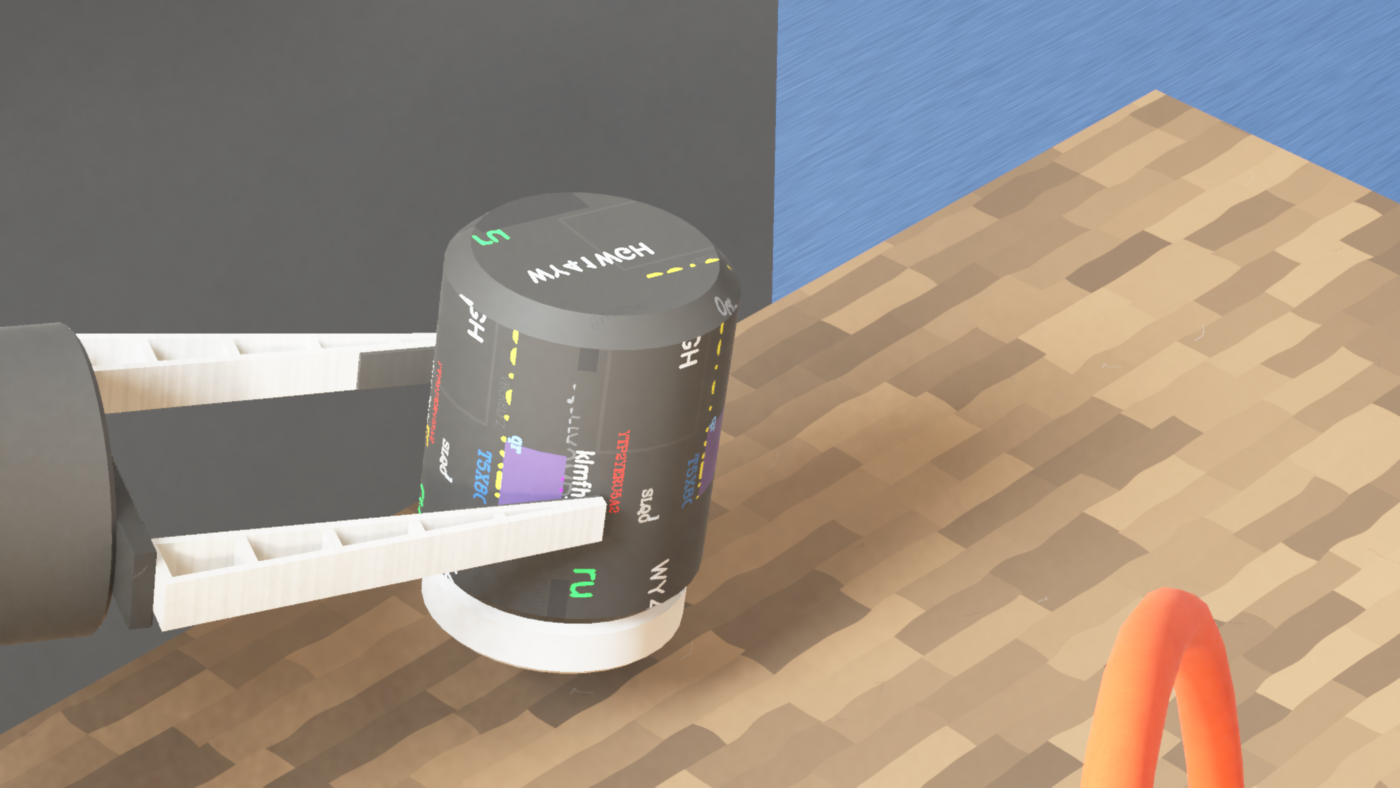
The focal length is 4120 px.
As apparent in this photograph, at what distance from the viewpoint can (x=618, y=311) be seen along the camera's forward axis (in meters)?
0.99

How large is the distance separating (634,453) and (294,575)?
92 millimetres

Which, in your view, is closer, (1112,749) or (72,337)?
(1112,749)

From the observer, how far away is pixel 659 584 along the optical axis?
3.375 feet

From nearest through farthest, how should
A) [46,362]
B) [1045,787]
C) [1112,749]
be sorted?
1. [1112,749]
2. [46,362]
3. [1045,787]

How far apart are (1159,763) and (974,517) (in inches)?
4.48

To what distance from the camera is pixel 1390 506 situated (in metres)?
1.15

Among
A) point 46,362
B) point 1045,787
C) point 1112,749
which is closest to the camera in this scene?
point 1112,749

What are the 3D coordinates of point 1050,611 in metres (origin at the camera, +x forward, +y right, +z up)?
(1.110, 0.094, -0.059)

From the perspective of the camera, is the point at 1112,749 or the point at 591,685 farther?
the point at 591,685

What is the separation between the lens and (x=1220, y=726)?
71.7 centimetres

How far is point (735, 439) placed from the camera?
1.18m

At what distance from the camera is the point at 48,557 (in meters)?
0.95

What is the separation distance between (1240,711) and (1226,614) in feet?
0.14

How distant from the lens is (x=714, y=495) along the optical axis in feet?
3.78

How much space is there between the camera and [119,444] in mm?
1320

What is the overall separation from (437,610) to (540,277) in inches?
3.92

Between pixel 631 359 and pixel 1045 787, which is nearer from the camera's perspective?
pixel 631 359

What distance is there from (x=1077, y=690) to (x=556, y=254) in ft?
0.62

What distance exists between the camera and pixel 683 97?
1457mm

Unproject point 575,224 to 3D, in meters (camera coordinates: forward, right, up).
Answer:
(1.022, -0.031, 0.042)

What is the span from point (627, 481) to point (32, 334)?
148 millimetres

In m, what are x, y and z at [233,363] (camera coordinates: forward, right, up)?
(1.036, -0.117, 0.008)
